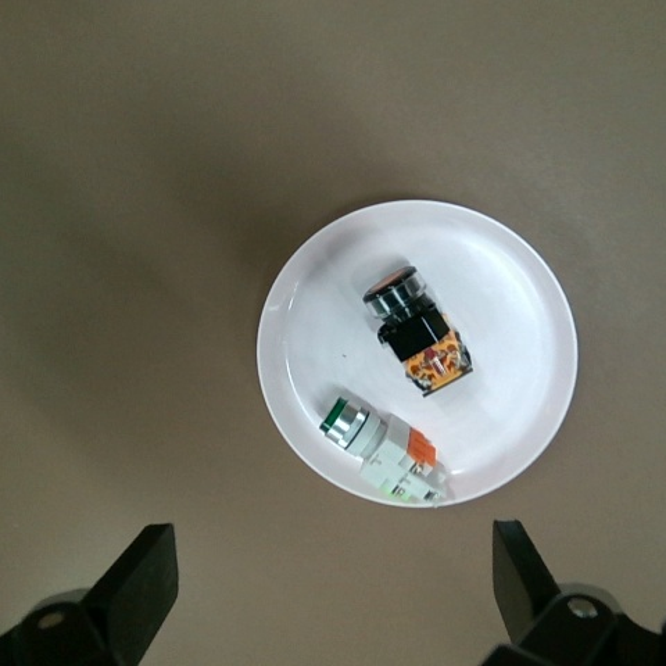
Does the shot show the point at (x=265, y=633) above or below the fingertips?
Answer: below
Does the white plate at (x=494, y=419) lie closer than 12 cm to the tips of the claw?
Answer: no
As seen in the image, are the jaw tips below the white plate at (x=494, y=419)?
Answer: yes
